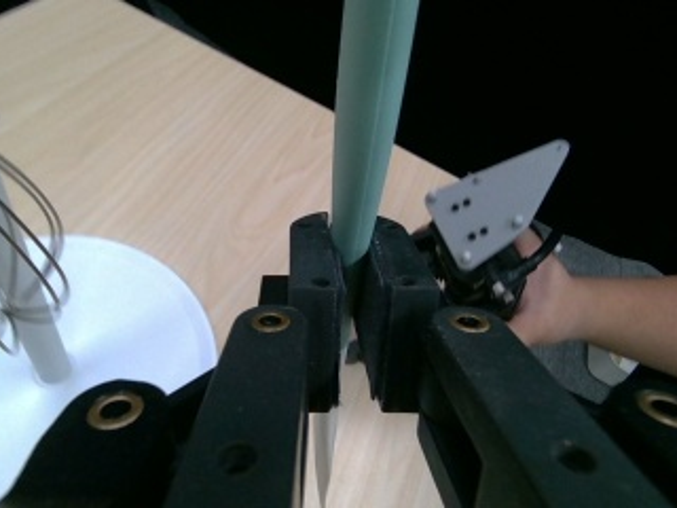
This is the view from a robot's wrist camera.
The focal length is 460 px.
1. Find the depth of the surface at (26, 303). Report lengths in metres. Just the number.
0.208
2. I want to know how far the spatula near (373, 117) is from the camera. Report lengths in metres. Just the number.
0.076
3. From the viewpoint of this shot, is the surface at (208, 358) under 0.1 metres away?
no
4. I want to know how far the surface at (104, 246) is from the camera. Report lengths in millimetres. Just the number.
340
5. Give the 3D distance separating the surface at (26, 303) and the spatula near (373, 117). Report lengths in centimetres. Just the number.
20.7
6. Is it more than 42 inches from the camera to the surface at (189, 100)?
no
